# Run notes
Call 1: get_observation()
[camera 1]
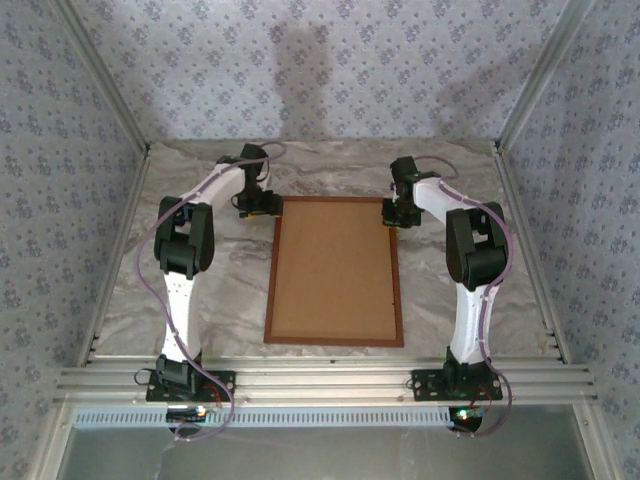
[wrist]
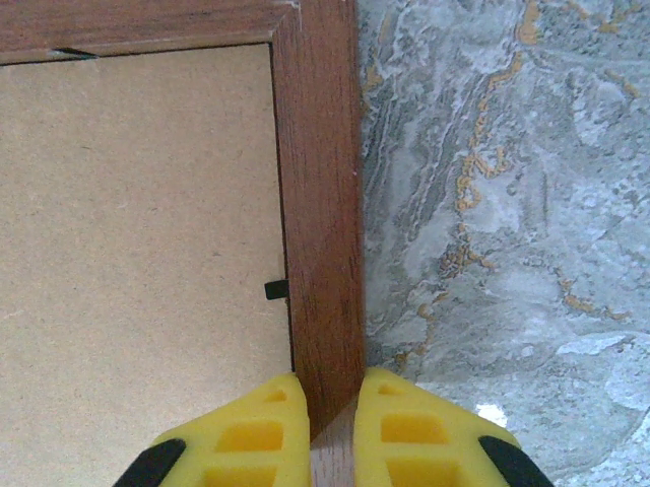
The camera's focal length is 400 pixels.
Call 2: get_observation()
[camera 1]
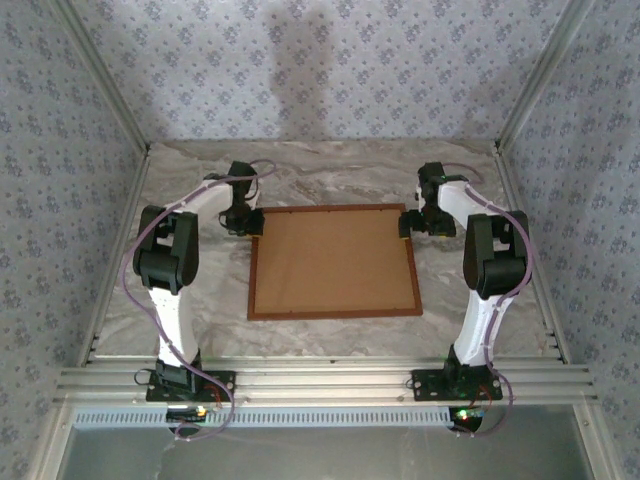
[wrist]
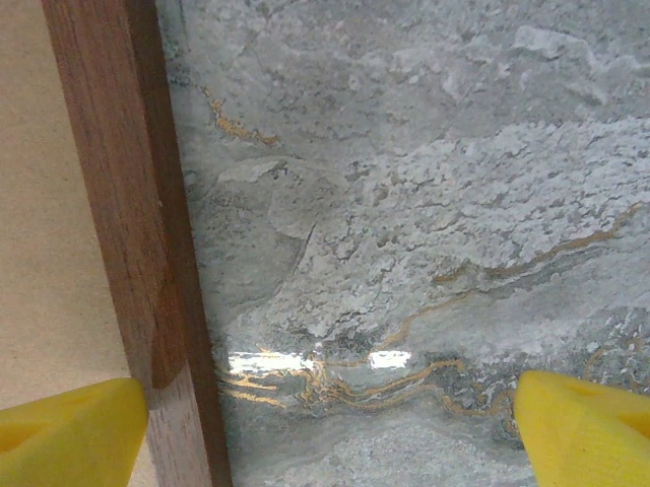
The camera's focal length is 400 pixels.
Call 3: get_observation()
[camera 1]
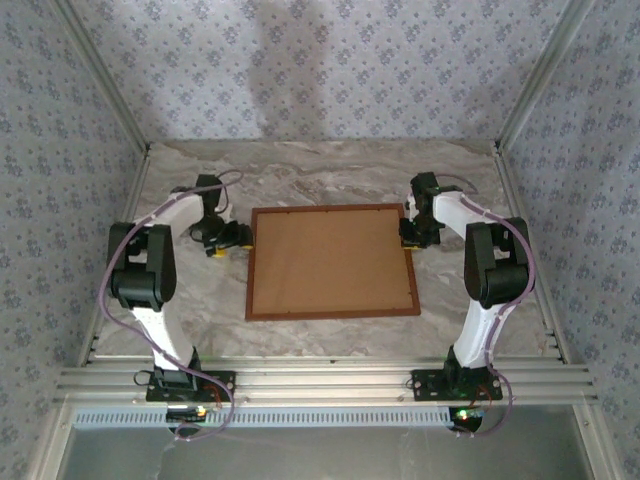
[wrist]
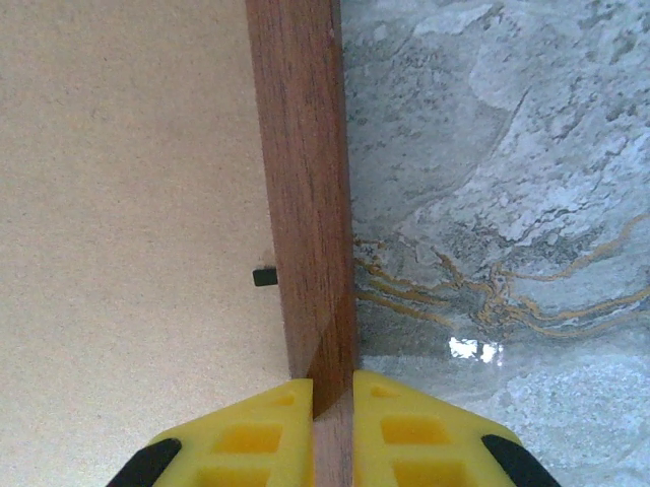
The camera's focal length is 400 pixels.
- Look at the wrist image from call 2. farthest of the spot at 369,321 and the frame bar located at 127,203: spot at 369,321
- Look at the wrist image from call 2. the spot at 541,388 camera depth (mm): 84
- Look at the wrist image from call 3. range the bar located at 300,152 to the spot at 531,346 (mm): 74
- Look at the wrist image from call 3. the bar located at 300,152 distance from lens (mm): 78
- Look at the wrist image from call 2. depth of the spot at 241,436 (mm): 119
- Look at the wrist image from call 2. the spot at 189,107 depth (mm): 90
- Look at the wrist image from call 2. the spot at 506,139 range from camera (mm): 94
